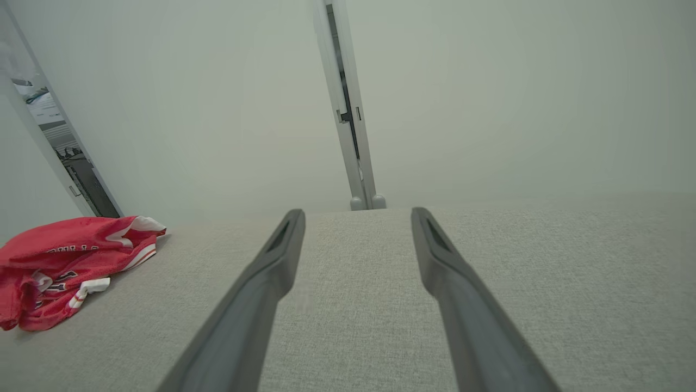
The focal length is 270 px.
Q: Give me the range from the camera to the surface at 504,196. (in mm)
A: Approximately 707 mm.
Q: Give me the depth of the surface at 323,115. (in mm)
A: Approximately 724 mm.
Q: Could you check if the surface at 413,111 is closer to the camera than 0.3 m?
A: No.
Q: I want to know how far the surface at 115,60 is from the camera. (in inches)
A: Approximately 30.9 in.
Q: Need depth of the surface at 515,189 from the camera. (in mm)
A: Approximately 693 mm.
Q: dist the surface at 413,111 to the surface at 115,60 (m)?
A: Approximately 0.895 m.
